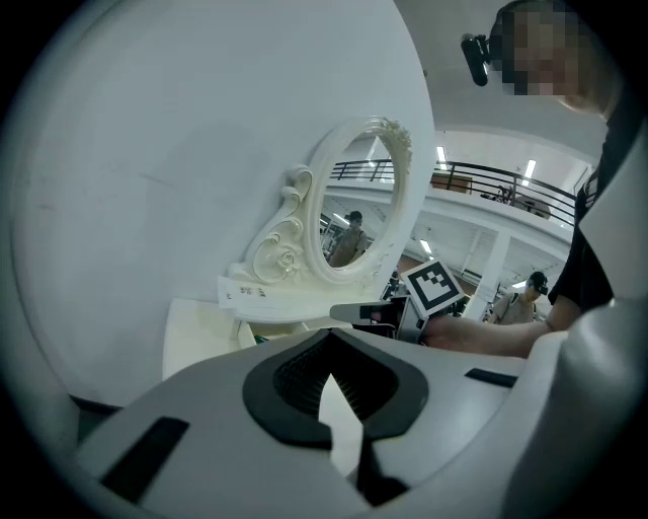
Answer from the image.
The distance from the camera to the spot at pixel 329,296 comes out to 57.7 cm.
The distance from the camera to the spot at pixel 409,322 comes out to 16.6 cm.
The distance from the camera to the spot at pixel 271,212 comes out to 37.9 cm.
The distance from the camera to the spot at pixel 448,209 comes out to 222.7 cm.
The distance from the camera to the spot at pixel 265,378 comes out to 4.9 cm.
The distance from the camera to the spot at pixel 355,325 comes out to 20.8 cm.
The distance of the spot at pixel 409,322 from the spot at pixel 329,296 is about 42.7 cm.
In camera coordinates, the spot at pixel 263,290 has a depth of 36.6 cm.
